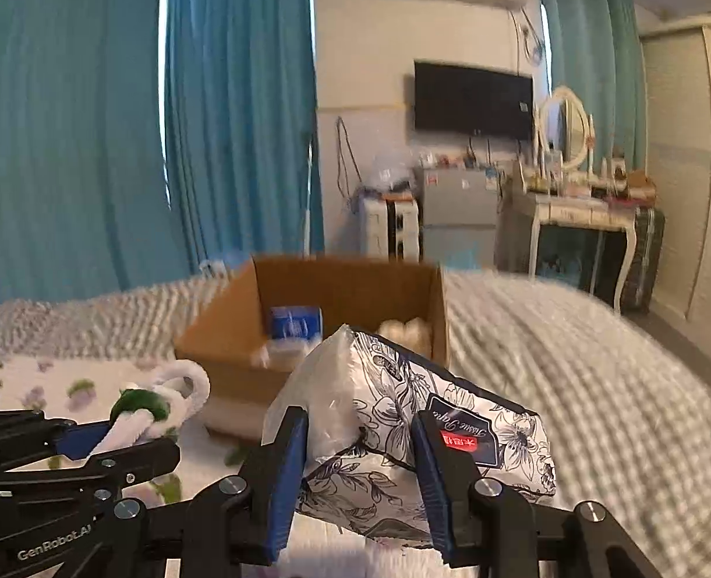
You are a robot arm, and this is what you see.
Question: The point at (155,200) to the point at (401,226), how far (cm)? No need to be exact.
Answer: It's about 140 cm.

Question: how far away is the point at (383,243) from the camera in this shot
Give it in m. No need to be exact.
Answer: Somewhere near 1.76 m.

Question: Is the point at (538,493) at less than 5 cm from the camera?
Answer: No.

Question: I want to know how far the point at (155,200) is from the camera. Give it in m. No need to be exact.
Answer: 1.82 m, roughly.

